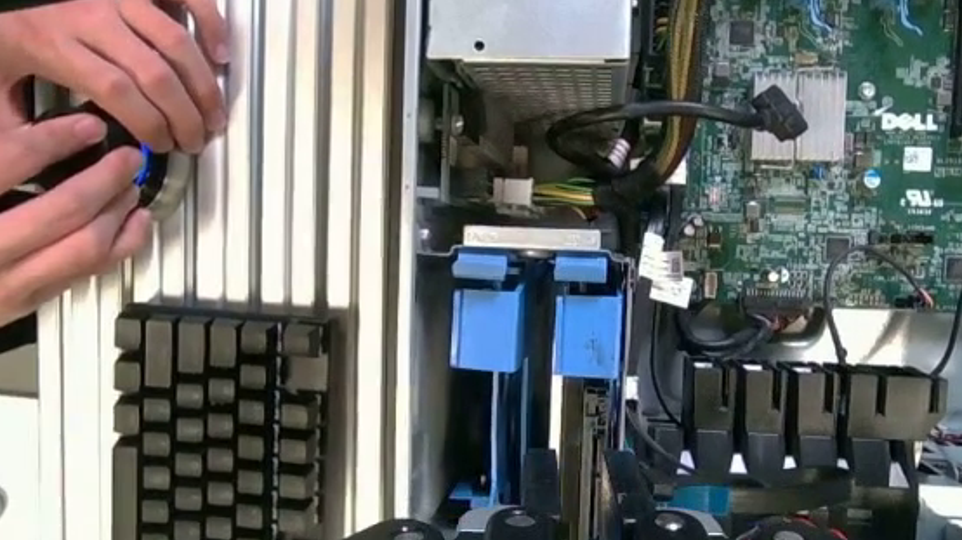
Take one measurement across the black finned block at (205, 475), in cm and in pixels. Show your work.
True size ≈ 11.9 cm
Endpoints: (113, 474), (321, 478)
Size in pixels = sqrt((321 - 113)^2 + (478 - 474)^2) = 208 px
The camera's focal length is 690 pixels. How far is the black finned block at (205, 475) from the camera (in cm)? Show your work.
Distance from the camera = focal length * true size / size in pixels = 690 * 11.9 / 208 = 39.5 cm
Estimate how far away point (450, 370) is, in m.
0.277
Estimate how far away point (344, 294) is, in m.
0.394
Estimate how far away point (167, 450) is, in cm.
37.6
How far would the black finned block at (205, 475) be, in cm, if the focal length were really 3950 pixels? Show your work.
Distance from the camera = focal length * true size / size in pixels = 3950 * 11.9 / 208 = 226.0 cm
